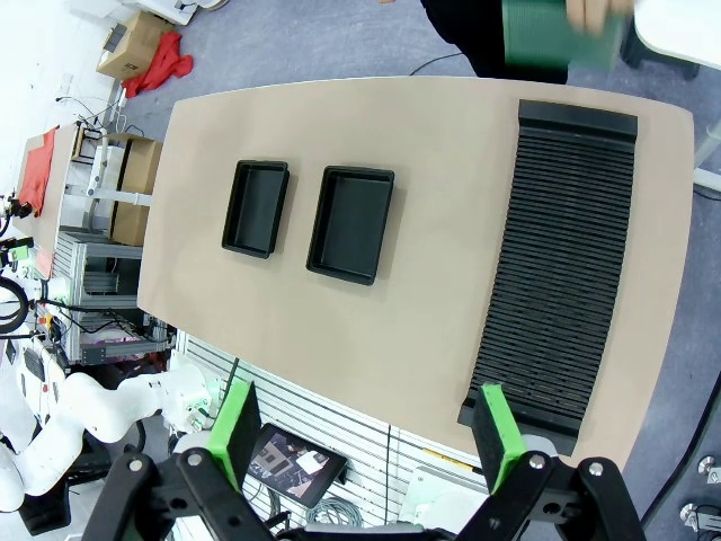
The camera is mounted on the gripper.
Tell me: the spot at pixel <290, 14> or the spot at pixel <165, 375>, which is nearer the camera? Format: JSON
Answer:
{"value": "spot at pixel <165, 375>"}
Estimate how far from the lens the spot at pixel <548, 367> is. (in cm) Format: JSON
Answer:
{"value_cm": 51.6}
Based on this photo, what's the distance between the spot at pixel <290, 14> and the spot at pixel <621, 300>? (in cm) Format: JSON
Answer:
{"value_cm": 222.1}
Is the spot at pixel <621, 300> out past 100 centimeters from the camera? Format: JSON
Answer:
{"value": false}
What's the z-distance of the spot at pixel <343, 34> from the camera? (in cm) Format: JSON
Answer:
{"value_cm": 172.8}
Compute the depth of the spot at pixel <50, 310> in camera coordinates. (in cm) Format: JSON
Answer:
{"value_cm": 166.3}
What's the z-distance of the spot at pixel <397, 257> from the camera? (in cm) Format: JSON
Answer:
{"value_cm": 65.8}
